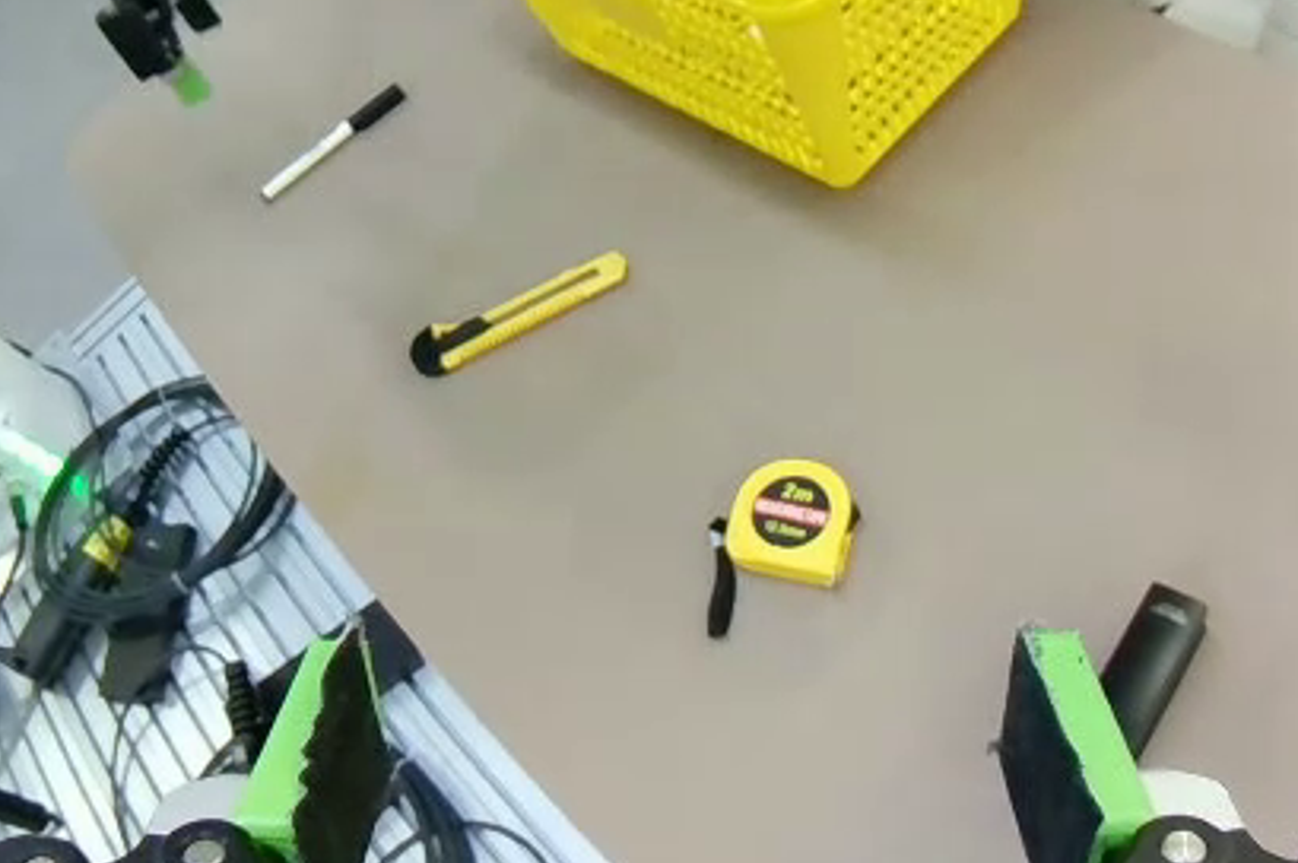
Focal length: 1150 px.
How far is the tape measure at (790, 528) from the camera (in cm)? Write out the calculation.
Actual size ≈ 7.6 cm
Edges: (715, 564), (853, 499)
Size in pixels = √((853 - 715)² + (564 - 499)²) = 153 px
Distance = focal length × actual size / size in pixels = 1150 × 7.6 / 153 = 57.1 cm
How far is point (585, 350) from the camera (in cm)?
67.4
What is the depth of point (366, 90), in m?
0.898
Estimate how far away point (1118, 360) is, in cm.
56.7
